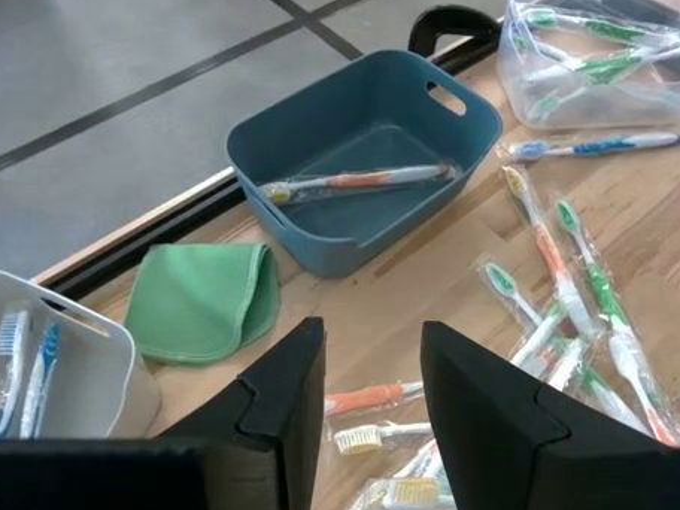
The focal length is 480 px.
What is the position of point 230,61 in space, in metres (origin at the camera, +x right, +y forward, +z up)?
(-0.434, 1.904, 0.762)

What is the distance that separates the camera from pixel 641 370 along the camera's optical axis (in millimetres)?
341

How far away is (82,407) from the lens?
0.327 meters

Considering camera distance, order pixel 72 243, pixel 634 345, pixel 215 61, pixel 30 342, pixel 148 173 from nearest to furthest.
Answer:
pixel 30 342
pixel 634 345
pixel 72 243
pixel 148 173
pixel 215 61

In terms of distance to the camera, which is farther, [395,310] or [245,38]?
[245,38]

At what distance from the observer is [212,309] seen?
362 millimetres

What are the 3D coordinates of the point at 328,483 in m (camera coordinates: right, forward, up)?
(-0.008, 0.313, -0.150)

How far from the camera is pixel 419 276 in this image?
40.2 centimetres

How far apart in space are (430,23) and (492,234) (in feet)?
0.894

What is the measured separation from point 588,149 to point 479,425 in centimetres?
47.8

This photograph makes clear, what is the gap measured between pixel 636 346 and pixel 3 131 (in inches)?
78.35

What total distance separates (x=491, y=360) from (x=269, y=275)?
0.322 metres

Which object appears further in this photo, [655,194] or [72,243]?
[72,243]

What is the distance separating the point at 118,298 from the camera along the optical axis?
38.1 centimetres

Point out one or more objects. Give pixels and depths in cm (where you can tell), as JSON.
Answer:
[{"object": "white plastic tub", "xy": [115, 382]}, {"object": "clear plastic tub", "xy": [624, 57]}, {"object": "folded green cloth", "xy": [202, 297], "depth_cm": 36.8}]

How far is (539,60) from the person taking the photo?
488mm

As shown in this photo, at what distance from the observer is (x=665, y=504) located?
39 millimetres

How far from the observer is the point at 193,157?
1620mm
